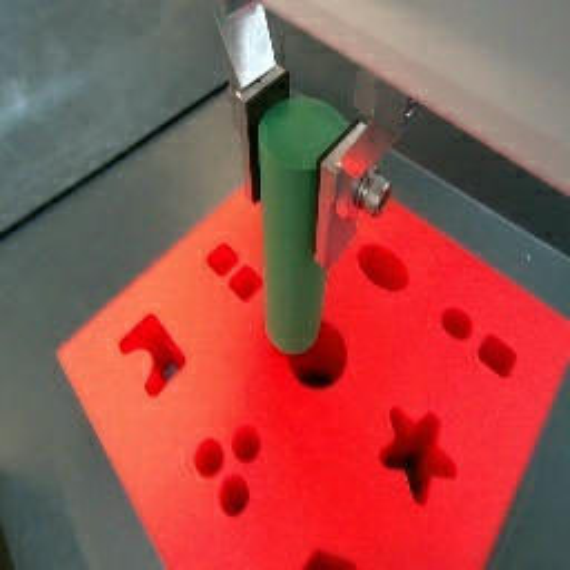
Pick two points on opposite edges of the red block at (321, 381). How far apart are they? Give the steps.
Actual size ≈ 27.9 cm
Opposite edges: (72, 381), (559, 381)
Size in the image = 559 − 72 = 487 px
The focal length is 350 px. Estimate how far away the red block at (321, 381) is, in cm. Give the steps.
Distance = focal length × actual size ÷ size in the image = 350 × 27.9 ÷ 487 = 20.1 cm
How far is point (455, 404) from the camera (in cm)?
18.7
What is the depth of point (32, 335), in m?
0.28
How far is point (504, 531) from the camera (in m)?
0.20
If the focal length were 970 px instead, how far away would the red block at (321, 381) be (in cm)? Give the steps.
Distance = focal length × actual size ÷ size in the image = 970 × 27.9 ÷ 487 = 55.6 cm
